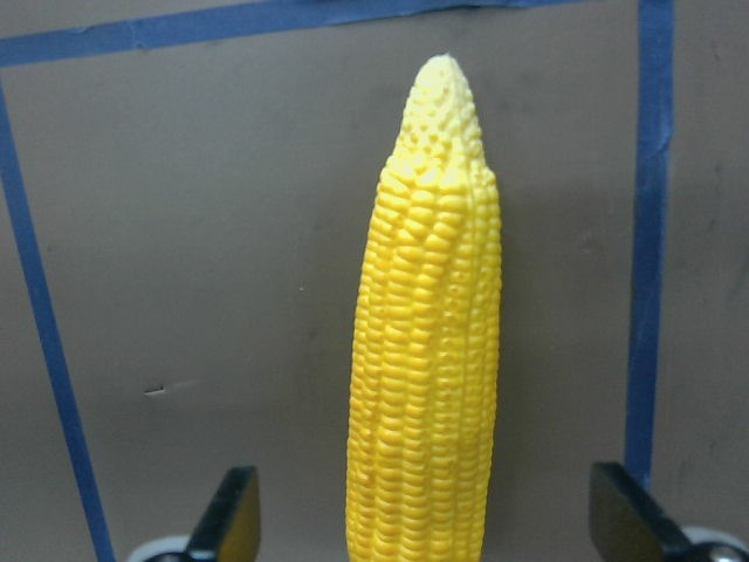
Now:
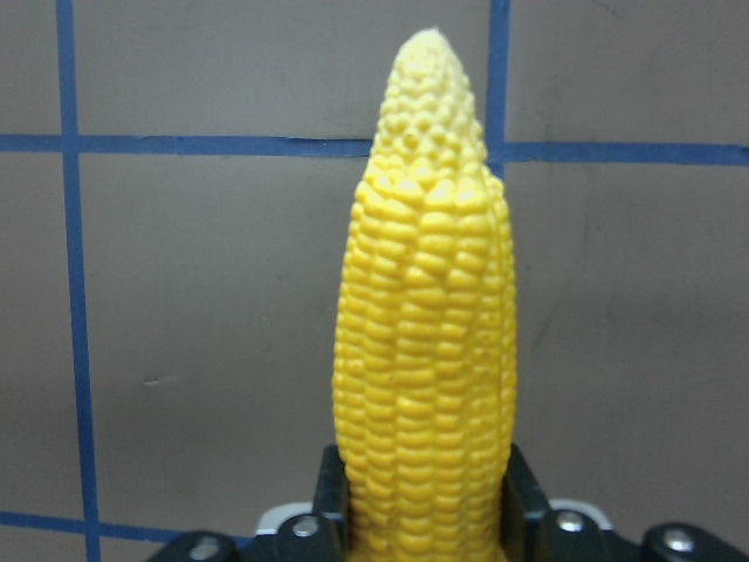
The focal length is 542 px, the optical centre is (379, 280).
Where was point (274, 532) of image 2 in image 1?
on the gripper
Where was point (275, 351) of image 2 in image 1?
[322, 335]
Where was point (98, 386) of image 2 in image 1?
[87, 400]
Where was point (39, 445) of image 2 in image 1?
[26, 478]
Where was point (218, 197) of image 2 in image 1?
[209, 110]
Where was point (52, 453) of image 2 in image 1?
[44, 488]
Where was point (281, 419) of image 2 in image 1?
[341, 428]
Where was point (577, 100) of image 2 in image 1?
out of view
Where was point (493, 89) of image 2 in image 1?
out of view
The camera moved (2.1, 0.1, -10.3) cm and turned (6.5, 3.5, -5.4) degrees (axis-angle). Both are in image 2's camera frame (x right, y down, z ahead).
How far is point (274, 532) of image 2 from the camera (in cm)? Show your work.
Same point in image 1: it moves with the camera, so can't triangulate
Estimated depth ≈ 11.0 cm
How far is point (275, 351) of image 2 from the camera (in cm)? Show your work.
Same point in image 1: (322, 335)
Lens distortion: small
With the camera's turn undone = (322, 335) rotated by (-6.5, -3.5, 5.4) degrees = (279, 391)
Parallax in y = 391 - 351 = 40 px
Pixels from centre = 391 - 280 = 111 px
Depth = (focal length · move down - pixels from centre · move ahead) / parallax = (542 · 0.1 - 111 · (-10.3)) / 40 = (54.2 - (-1143.3)) / 40 = 1197.5 / 40 = 29.9 cm
